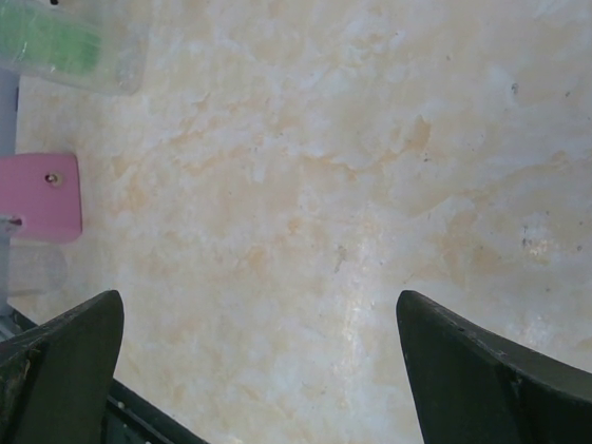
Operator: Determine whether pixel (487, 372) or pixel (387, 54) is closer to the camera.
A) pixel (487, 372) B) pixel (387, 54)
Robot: A) pixel (487, 372)
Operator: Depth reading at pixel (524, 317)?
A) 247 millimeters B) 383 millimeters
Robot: A) 247 millimeters
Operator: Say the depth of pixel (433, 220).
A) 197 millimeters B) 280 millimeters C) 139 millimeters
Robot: B) 280 millimeters
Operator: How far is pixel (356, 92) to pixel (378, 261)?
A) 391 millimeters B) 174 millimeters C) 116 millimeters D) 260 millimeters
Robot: C) 116 millimeters
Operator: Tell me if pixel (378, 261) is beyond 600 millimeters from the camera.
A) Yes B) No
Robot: B) No
